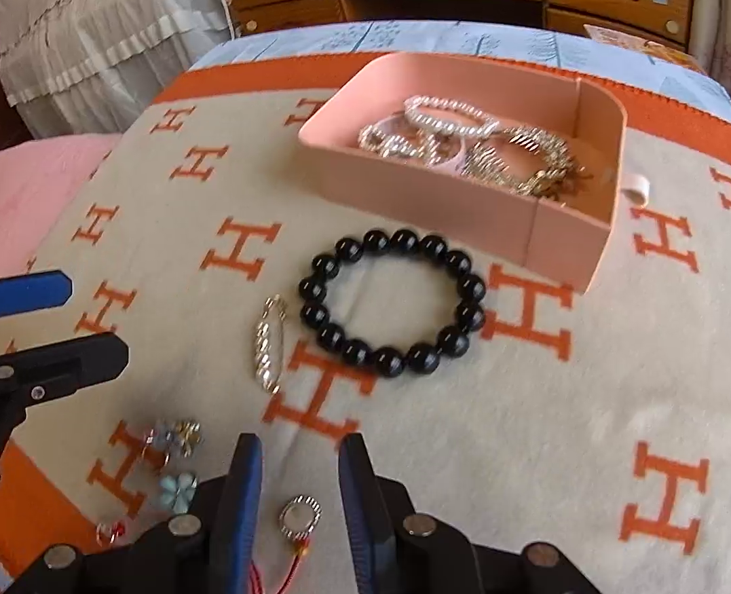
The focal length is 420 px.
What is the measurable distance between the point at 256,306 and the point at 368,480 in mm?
152

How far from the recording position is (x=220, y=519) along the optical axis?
7.4 centimetres

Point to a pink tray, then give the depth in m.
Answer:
(440, 203), 0.208 m

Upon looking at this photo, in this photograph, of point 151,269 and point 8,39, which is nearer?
point 151,269

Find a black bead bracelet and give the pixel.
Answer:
[393, 305]

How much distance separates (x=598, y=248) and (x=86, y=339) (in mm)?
210

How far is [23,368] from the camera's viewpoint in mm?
96

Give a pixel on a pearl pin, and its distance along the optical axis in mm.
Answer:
(269, 349), 209 mm

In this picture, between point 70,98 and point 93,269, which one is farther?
point 70,98

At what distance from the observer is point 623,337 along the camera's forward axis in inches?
7.03

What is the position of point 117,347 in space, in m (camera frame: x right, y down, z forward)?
(-0.087, 0.017, 0.127)

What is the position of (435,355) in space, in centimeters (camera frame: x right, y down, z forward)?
(3.1, 2.5, 18.0)

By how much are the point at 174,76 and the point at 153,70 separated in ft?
0.282

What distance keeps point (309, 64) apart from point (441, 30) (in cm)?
15.4

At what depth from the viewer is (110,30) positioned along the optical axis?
0.993 m

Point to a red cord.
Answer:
(299,515)

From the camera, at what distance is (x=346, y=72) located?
0.359 m

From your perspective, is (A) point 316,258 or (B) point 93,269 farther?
(B) point 93,269

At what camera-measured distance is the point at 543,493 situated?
0.489 ft

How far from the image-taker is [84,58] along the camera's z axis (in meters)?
1.102

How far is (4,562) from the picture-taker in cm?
15.2
